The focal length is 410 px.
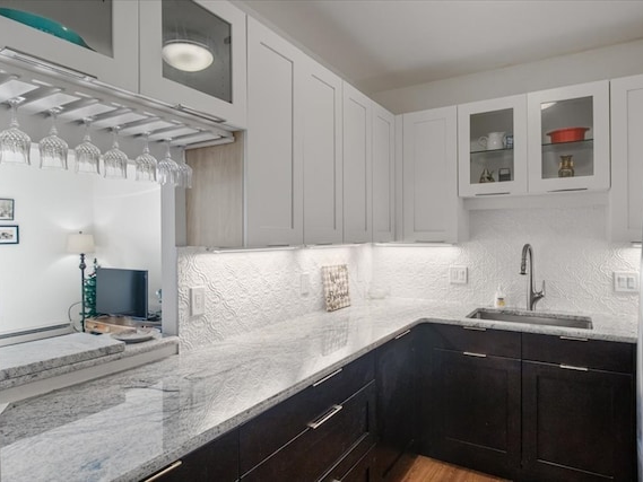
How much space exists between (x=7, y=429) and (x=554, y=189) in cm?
269

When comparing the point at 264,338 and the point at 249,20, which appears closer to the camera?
the point at 249,20

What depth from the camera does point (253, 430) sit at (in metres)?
1.22

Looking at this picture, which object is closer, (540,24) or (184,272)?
(184,272)

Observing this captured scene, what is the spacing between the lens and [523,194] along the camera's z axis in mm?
2516

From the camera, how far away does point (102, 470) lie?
87 cm

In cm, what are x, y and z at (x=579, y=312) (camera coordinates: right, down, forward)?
(165, 45, 257)

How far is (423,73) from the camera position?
2.95 metres

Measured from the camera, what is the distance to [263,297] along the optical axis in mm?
2212

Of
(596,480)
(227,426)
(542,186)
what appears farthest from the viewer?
(542,186)

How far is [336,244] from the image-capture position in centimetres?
219

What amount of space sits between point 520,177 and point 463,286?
0.86m

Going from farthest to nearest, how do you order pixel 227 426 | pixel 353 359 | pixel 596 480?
pixel 596 480 > pixel 353 359 > pixel 227 426

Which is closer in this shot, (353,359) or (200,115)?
(200,115)

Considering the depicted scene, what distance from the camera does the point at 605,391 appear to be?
2.02 m

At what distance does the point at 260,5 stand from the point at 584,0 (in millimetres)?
1651

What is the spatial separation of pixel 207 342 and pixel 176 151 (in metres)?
0.85

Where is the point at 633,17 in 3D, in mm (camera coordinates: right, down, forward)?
(1699, -1218, 2186)

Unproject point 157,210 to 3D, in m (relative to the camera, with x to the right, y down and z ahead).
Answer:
(-1.30, -0.24, 3.30)

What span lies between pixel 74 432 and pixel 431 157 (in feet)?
8.09

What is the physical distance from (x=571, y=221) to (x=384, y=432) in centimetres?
179

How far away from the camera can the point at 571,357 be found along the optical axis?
2.09 meters

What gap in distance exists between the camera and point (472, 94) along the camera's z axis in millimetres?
2927
